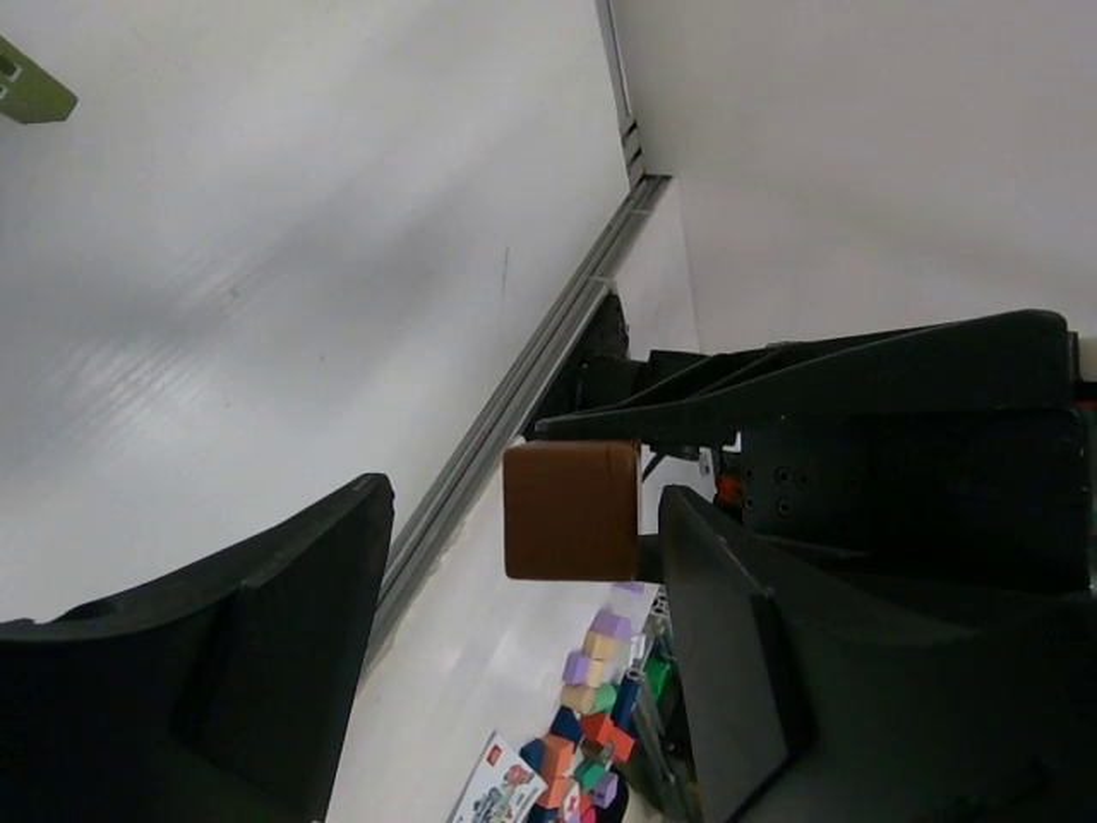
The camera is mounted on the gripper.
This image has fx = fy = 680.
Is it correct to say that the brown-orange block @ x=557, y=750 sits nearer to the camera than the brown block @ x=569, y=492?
no
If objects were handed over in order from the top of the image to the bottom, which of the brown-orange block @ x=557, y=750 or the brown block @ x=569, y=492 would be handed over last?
the brown-orange block
